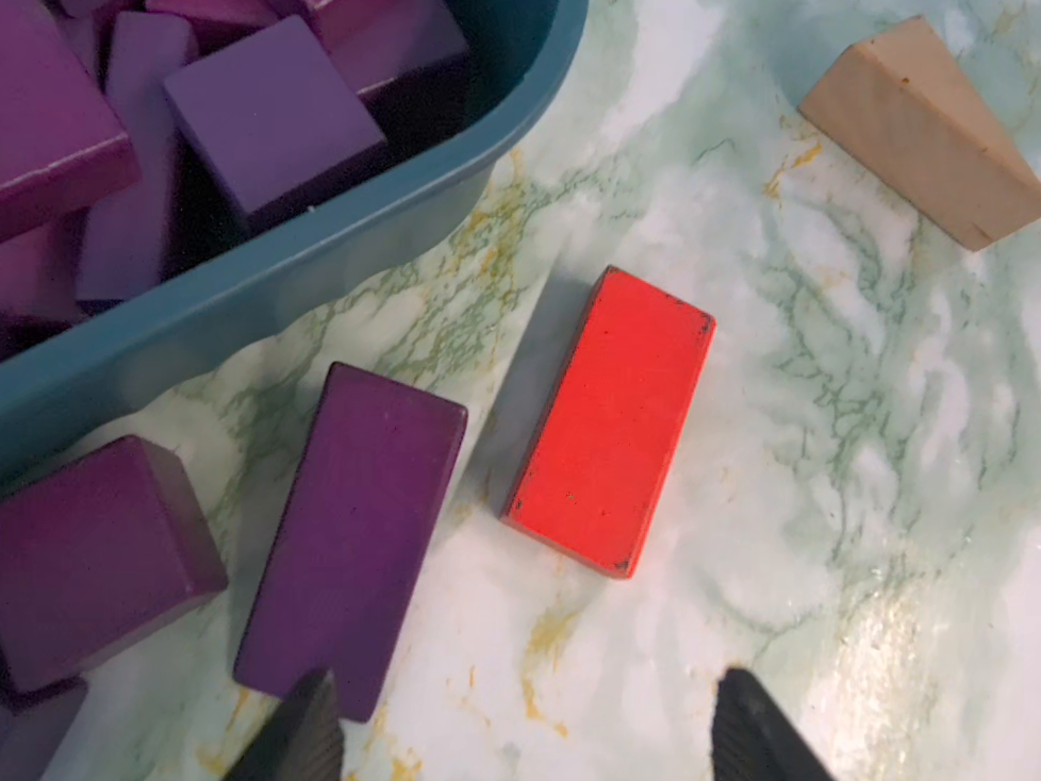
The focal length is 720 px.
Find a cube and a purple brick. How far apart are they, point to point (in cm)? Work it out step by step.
Cube: at (92, 551), depth ≈ 12.2 cm
Purple brick: at (390, 432), depth ≈ 14.7 cm
Offset in the image plane ≈ 4.9 cm
Depth offset = 14.7 − 12.2 = 2.5 cm
Total distance = √(offset in the image plane² + depth offset²) = √(4.9² + 2.5²) = 5.5 cm
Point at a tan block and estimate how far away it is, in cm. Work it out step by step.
Position in the image: (894, 99)
Opposite edges: (849, 48), (992, 241)
Size in the image = √((992 − 849)² + (241 − 48)²) = 240 px
True size ≈ 6.7 cm
Depth = focal length × true size ÷ size in the image = 720 × 6.7 ÷ 240 = 20.1 cm
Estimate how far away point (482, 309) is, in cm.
17.8
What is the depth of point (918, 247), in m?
0.208
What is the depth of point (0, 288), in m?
0.138
